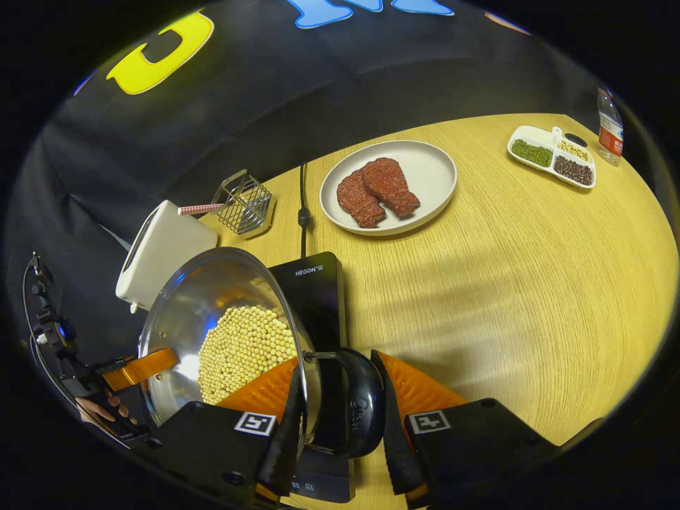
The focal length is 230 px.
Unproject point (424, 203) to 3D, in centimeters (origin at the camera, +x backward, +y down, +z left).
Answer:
(-29.1, -8.1, -11.7)

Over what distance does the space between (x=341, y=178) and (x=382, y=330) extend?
28.6 cm

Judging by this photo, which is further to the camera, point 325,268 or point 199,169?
point 199,169

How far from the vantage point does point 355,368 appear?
0.333ft

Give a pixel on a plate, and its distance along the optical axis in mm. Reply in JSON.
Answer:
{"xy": [435, 174], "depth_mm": 307}

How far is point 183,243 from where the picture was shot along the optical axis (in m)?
0.362

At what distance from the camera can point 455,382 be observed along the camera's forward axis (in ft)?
0.551

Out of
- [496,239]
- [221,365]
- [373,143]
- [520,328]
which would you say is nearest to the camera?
[520,328]

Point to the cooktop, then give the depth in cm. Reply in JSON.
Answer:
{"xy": [314, 290], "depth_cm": 22.5}

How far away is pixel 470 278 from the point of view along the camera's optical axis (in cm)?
21.9

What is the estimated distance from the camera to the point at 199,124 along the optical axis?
0.389 m

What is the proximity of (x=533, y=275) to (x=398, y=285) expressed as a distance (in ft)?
0.531

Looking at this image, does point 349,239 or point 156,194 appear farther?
point 156,194

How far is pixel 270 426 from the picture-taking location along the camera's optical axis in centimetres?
5.7

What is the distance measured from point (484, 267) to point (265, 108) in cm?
53.6

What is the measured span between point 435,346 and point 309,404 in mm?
156

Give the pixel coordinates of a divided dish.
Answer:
(551, 156)

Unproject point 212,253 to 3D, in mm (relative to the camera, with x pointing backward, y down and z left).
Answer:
(-210, -3, 132)

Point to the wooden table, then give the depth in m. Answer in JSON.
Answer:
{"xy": [523, 283], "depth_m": 0.185}

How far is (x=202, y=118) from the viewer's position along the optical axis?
377 millimetres

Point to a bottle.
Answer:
(609, 127)

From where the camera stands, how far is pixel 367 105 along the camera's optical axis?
0.385 meters

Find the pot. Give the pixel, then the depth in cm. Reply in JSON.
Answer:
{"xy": [203, 297], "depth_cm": 23.7}
